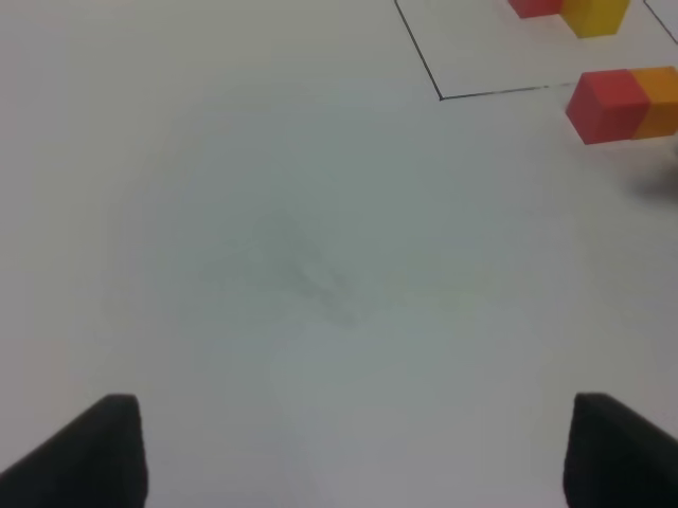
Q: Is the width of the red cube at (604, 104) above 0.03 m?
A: Yes.
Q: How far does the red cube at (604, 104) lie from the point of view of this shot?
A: Approximately 0.428 m.
